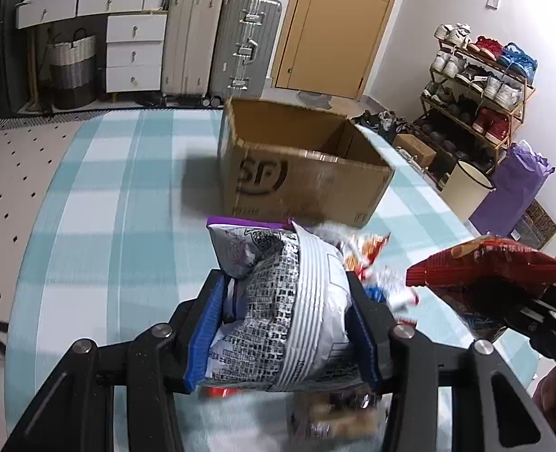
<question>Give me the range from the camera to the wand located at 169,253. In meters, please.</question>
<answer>I can't see the wand here.</answer>
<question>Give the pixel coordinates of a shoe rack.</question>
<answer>477,91</answer>
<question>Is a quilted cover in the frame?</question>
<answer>No</answer>
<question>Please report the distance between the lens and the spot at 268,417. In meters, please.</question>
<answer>Around 0.190 meters</answer>
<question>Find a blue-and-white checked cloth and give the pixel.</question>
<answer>108,237</answer>
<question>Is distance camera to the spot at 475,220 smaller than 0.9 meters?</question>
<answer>No</answer>
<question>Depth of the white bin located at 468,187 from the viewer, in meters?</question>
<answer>Around 1.115 meters</answer>
